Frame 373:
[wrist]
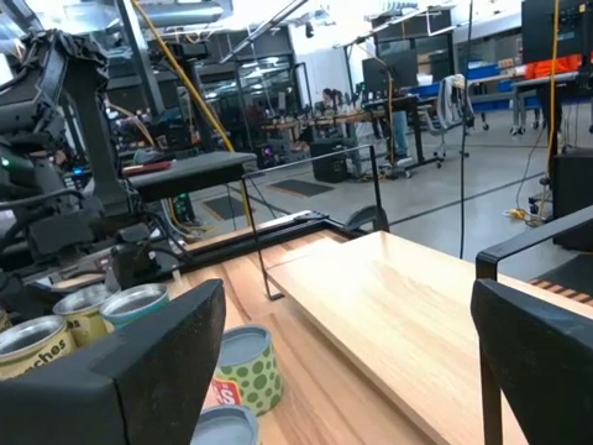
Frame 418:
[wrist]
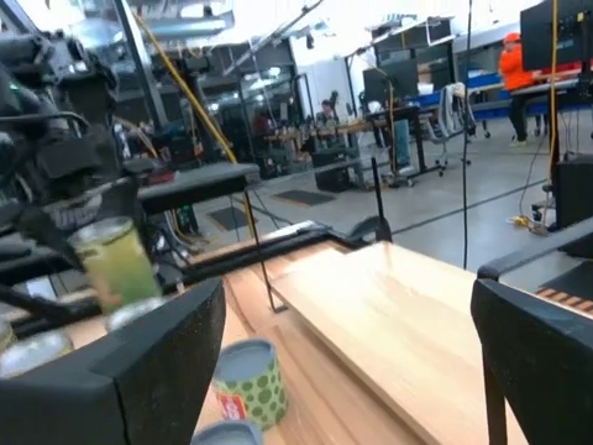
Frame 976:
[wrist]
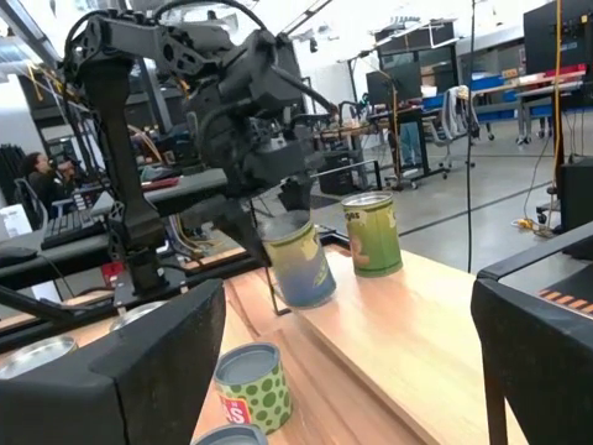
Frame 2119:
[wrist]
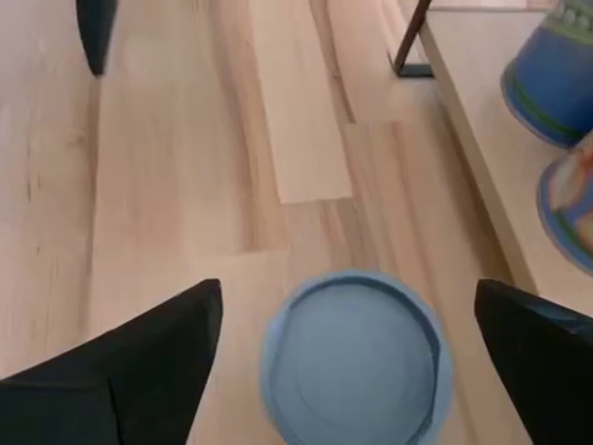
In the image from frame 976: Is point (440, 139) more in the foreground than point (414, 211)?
no
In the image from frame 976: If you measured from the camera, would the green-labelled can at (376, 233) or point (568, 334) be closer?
point (568, 334)
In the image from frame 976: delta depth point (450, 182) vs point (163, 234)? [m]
3.79
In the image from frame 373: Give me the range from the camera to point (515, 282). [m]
0.40
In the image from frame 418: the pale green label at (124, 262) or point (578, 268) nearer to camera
pale green label at (124, 262)
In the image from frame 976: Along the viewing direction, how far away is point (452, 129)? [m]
4.57
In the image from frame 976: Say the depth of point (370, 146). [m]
4.75
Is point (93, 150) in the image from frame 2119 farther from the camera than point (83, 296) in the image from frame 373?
no
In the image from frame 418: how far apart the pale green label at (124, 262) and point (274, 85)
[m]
4.64
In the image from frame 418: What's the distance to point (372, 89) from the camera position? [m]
4.31
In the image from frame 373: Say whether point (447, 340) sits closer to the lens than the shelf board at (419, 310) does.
yes
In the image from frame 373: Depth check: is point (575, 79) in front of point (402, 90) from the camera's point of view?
yes
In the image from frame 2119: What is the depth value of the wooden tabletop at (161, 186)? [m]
0.21
